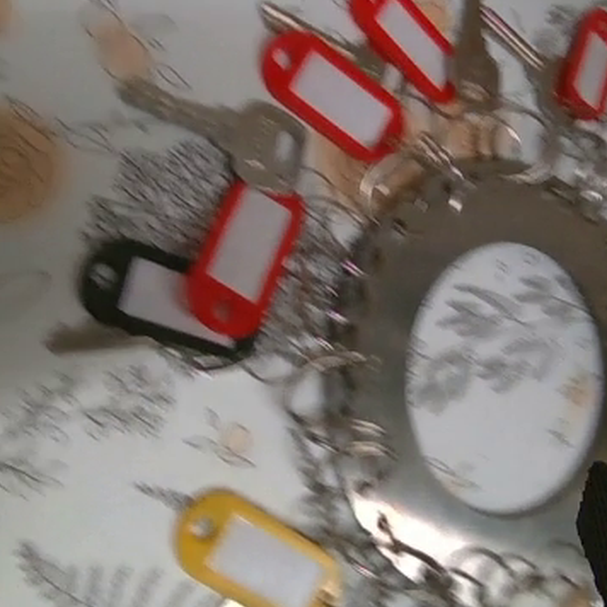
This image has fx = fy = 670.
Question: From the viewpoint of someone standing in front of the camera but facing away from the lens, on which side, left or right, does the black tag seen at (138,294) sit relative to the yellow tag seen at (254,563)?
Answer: Left

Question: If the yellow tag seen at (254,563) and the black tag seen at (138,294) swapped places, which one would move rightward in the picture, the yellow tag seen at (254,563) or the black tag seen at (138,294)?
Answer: The black tag

